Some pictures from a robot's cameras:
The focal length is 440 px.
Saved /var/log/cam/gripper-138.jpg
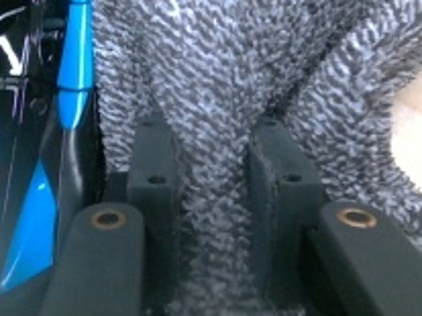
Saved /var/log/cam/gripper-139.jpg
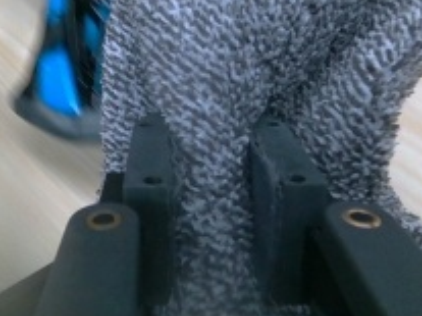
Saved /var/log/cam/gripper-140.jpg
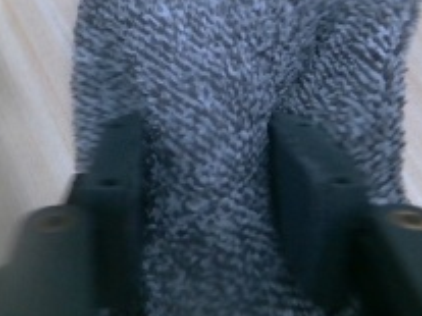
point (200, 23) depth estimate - 3.7 in.
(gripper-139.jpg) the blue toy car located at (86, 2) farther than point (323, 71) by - 3.0 in.
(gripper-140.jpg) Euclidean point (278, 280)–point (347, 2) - 2.3 in.
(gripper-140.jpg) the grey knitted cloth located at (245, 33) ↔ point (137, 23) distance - 1.0 in.
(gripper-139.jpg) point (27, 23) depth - 8.2 in.
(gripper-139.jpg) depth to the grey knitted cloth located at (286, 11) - 3.6 in.
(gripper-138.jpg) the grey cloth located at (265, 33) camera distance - 3.3 in.
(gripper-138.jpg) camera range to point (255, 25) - 3.3 in.
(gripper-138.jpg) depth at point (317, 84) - 3.6 in.
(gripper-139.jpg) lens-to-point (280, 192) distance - 3.0 in.
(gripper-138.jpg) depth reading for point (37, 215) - 3.8 in.
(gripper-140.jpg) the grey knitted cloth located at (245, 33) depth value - 3.6 in.
